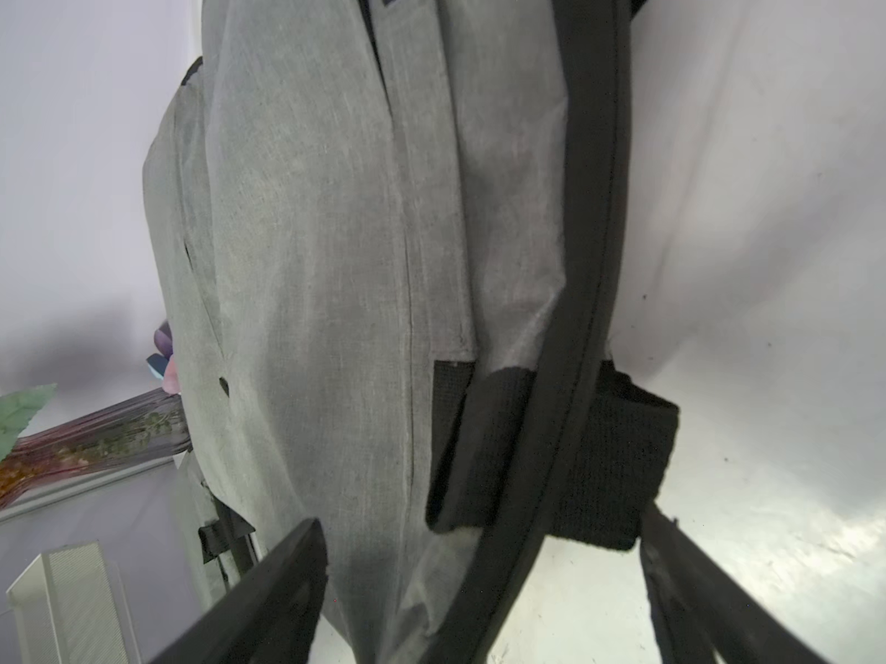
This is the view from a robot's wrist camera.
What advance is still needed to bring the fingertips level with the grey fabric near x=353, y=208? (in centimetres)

Approximately 7.6 cm.

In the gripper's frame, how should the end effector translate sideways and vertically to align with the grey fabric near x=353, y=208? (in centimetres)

It's 4.7 cm to the left and 6.3 cm up.

